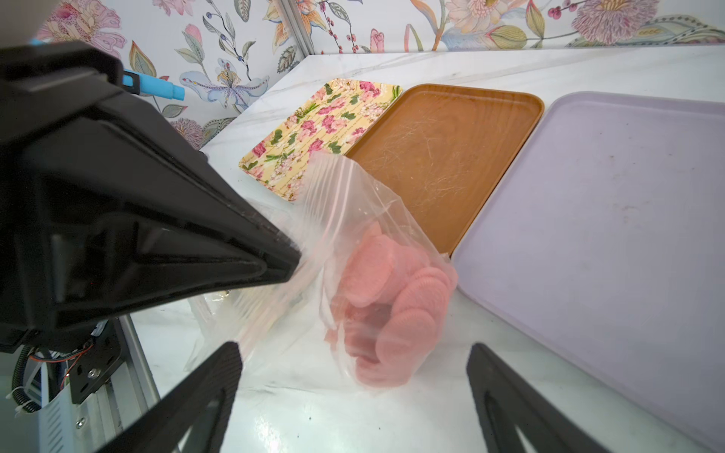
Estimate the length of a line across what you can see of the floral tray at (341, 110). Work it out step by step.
Real size ≈ 29.8 cm
Edge pixels: (262, 184), (373, 82)
Size in the image = √((373 − 262)² + (184 − 82)²) = 151 px
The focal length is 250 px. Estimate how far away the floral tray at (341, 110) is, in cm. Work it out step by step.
Distance from the camera = focal length × real size / size in the image = 250 × 29.8 / 151 = 49.3 cm
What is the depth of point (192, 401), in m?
0.070
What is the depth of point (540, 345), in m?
0.206
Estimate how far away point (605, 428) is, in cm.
17.0
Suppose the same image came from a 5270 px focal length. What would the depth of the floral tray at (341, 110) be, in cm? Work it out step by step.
Distance from the camera = focal length × real size / size in the image = 5270 × 29.8 / 151 = 1040.0 cm
